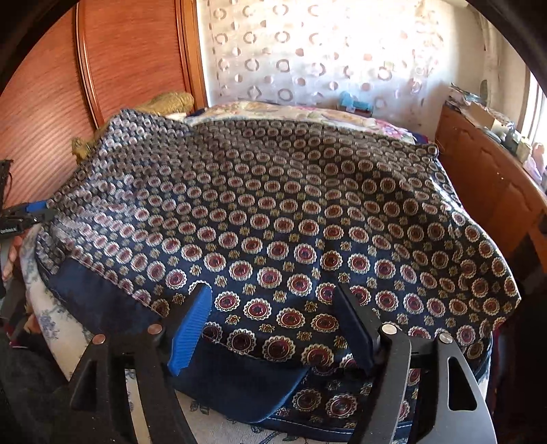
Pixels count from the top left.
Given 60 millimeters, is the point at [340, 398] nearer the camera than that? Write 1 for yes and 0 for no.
0
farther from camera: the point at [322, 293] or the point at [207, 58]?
point at [207, 58]
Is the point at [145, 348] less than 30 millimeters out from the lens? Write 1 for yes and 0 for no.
0
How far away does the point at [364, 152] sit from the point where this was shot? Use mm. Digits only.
247
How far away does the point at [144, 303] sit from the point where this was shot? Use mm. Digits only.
160
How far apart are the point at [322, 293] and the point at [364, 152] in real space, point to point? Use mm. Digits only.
195
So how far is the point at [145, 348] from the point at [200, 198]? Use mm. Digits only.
213
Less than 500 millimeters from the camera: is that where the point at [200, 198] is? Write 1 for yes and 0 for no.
1
